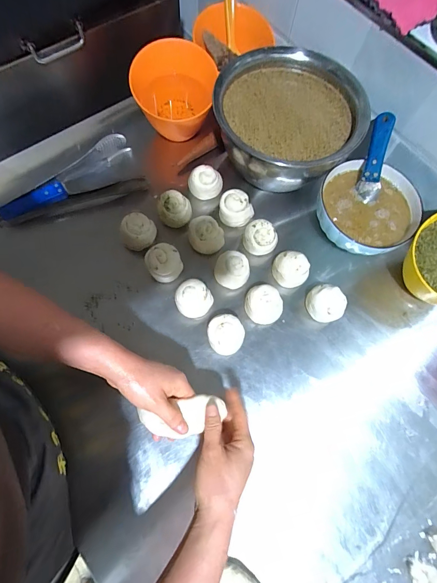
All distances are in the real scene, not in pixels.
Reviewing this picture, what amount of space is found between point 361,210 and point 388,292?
165mm

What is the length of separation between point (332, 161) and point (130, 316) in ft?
1.41

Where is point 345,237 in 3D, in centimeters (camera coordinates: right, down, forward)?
(21.5, -9.1, 52.5)

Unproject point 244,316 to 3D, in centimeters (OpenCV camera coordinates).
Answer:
(4.5, 4.3, 54.8)

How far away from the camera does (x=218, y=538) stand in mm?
304

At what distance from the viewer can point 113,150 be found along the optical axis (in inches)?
24.36

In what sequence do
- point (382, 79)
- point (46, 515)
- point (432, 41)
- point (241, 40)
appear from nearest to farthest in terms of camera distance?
point (46, 515), point (432, 41), point (382, 79), point (241, 40)

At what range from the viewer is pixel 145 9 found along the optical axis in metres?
0.62

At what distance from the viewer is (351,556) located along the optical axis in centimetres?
43.9

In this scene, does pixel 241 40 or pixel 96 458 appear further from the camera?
pixel 241 40

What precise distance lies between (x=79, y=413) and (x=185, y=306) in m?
0.26

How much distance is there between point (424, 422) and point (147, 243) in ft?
1.79

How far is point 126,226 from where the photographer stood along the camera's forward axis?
0.53 metres

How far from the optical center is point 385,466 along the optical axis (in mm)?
489

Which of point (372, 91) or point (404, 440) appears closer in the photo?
point (404, 440)

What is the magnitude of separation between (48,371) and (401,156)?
742 millimetres

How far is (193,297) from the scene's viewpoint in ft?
1.65

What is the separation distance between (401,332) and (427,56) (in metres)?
0.45

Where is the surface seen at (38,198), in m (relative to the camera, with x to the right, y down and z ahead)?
(-0.325, -0.168, 0.562)

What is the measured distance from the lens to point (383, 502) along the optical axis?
465 mm

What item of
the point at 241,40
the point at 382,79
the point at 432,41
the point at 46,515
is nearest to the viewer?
the point at 46,515

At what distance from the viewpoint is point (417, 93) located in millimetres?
504
